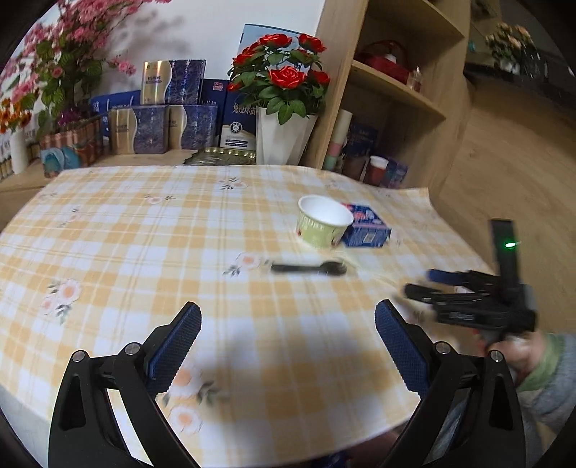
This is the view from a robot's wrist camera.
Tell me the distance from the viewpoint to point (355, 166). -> 69.1 centimeters
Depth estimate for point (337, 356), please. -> 19.4 centimeters
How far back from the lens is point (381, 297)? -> 27.5 centimeters
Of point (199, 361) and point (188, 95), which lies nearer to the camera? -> point (199, 361)
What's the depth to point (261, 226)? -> 34.5 centimeters
